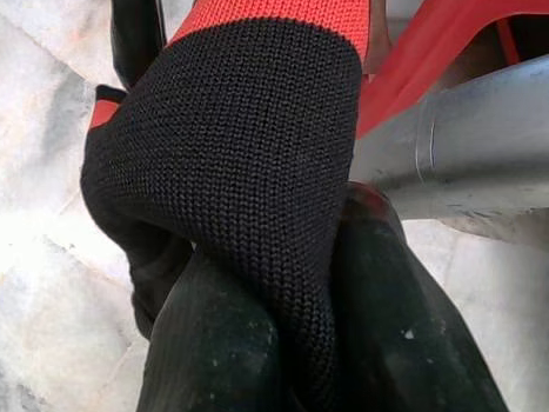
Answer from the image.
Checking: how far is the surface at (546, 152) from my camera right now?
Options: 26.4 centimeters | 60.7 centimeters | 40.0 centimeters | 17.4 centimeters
26.4 centimeters
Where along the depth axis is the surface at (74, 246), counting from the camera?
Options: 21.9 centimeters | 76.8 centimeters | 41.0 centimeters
76.8 centimeters
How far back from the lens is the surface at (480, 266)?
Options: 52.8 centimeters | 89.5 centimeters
89.5 centimeters
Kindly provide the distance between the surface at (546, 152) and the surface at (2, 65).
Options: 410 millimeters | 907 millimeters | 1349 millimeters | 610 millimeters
907 millimeters
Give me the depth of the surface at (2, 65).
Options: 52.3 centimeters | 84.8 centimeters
84.8 centimeters
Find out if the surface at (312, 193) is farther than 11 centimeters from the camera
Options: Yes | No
No
